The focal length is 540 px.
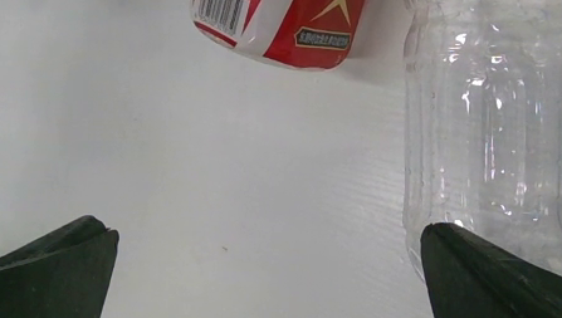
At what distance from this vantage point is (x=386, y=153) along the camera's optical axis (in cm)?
25.9

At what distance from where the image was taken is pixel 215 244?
34.6cm

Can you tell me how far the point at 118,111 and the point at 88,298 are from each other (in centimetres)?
29.1

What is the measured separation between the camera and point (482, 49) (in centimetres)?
17.2

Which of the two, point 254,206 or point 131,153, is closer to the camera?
point 254,206

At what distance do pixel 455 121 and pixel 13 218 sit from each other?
1.626 ft

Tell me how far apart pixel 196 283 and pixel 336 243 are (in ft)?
0.402

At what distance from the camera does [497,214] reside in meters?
0.177

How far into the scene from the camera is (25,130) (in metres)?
0.506

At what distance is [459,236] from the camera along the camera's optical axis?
0.414 feet

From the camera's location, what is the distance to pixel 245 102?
31.5 centimetres

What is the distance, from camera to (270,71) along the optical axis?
0.301m

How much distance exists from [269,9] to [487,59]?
86 mm

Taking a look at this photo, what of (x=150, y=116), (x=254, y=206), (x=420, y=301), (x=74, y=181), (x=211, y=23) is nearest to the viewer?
(x=211, y=23)

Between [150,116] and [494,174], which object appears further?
[150,116]

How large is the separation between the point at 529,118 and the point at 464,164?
2.5cm

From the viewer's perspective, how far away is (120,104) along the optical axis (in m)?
0.398

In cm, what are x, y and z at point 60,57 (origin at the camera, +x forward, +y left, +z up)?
(44.8, 18.3, 8.5)

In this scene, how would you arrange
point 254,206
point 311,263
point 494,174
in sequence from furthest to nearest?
1. point 254,206
2. point 311,263
3. point 494,174

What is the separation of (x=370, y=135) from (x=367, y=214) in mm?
39

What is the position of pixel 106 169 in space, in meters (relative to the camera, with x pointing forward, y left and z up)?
(0.421, 0.136, -0.008)

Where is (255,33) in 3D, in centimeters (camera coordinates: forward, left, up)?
(21.8, 1.0, 5.0)

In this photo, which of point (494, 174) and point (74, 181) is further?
point (74, 181)
